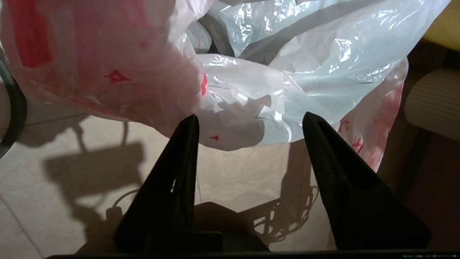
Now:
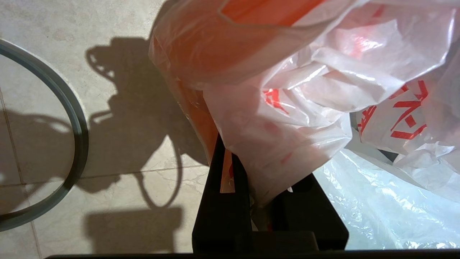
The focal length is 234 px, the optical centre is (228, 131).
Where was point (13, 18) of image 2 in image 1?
out of view
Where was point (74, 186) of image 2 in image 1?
[21, 134]
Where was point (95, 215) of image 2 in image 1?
[53, 159]
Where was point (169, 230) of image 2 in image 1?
[134, 165]
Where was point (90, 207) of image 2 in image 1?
[46, 153]
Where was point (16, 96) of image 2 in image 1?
out of view
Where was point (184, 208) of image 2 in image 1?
[144, 143]
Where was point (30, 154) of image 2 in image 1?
out of view
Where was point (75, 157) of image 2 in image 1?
[12, 103]
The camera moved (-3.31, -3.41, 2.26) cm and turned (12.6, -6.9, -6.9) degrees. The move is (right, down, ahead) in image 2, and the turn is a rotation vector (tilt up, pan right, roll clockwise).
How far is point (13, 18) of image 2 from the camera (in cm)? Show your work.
In image 1: out of view, so can't triangulate
Estimated depth ≈ 29.1 cm
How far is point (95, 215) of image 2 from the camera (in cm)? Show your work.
In image 1: (53, 159)
Lens distortion: small
With the camera's turn undone = (53, 159) rotated by (-12.6, 6.9, 6.9) degrees = (83, 190)
Disparity in y = 190 - 215 = -25 px
Pixels from centre = 190 - 131 = 59 px
Depth = (focal length × move down - pixels from centre × move ahead) / disparity = (234 × (-3.41) - 59 × 2.26) / (-25) = (-797.94 - 133.34) / (-25) = -931.28 / (-25) = 37.3 cm
